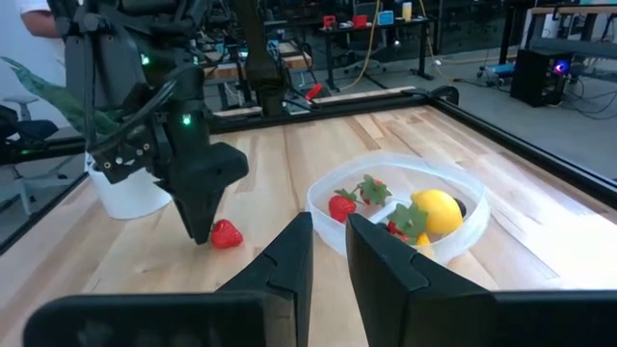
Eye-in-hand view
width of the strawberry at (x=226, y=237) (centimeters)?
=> 3.1 cm.
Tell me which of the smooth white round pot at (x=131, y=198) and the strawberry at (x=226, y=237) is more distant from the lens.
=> The smooth white round pot.
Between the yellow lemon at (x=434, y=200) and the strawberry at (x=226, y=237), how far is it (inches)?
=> 8.9 in.
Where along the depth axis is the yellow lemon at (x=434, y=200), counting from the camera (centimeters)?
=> 31.9 cm.
